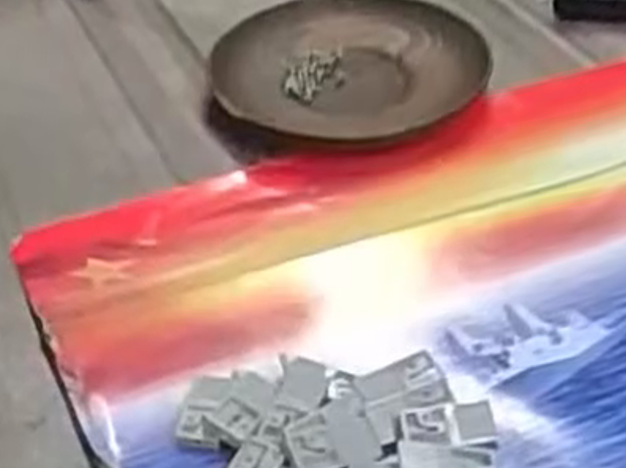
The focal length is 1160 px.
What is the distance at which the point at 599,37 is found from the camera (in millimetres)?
540

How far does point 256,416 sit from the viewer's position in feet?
1.144

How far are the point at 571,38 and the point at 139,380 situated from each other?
0.278 metres

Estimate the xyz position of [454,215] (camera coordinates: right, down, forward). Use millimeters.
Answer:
(52, -7, 430)

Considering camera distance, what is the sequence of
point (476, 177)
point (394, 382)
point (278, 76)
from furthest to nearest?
point (278, 76) → point (476, 177) → point (394, 382)

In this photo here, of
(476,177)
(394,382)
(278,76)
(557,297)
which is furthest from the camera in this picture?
(278,76)

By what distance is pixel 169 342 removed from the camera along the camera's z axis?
381 mm

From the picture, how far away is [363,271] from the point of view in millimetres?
407

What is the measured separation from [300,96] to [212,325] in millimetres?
147

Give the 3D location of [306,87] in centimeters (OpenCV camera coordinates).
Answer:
(-0.3, -6.4, 51.0)

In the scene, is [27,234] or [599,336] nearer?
[599,336]

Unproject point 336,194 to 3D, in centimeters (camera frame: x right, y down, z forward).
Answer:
(0.9, -1.5, 44.9)

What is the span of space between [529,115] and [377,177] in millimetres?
75

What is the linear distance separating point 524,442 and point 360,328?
0.066 meters

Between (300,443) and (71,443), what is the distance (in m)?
0.071

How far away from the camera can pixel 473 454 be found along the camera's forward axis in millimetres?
340

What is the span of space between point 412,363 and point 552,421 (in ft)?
0.150

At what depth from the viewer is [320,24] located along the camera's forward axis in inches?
21.05

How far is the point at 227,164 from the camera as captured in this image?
469 millimetres

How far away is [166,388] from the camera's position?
1.192 feet

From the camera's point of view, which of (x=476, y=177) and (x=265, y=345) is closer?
(x=265, y=345)

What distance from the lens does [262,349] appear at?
37.7 cm

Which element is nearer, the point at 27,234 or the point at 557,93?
the point at 27,234
